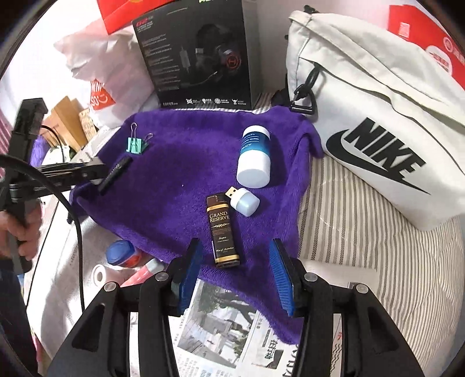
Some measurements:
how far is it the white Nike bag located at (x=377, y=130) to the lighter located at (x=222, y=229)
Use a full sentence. Taking depth into account, the white Nike bag located at (x=377, y=130) and the lighter located at (x=222, y=229) are 0.19 m apart.
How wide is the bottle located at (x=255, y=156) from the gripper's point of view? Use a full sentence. The estimated width of the bottle located at (x=255, y=156) is 0.03 m.
